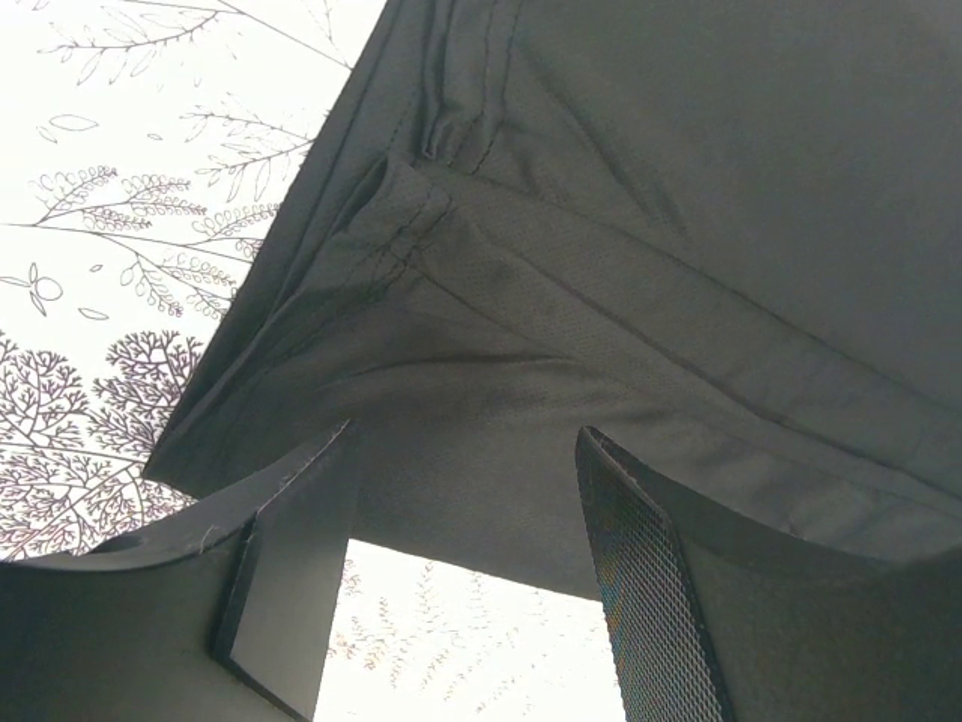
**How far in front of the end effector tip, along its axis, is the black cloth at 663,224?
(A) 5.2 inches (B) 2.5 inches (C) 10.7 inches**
(B) 2.5 inches

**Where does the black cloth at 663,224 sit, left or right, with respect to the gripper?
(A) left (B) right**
(B) right

